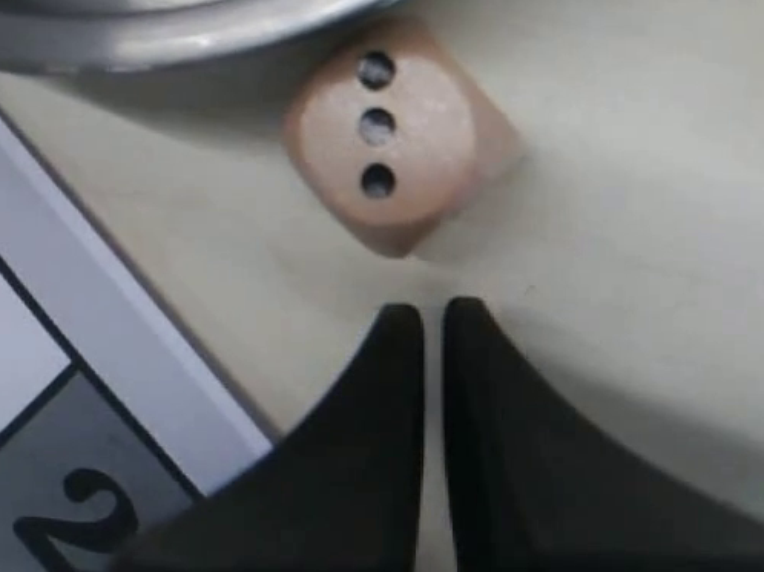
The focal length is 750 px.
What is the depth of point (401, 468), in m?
0.071
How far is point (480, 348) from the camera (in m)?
0.097
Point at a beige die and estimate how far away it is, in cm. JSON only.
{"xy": [401, 151], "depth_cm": 10.9}
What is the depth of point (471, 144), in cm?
10.7
